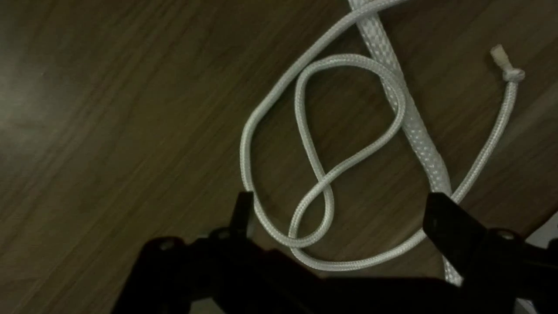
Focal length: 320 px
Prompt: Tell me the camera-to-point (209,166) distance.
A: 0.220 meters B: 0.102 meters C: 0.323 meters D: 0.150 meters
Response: A

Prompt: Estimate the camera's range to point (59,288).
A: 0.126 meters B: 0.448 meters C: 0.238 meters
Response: C

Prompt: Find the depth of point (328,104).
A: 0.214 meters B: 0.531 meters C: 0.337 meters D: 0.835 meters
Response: A

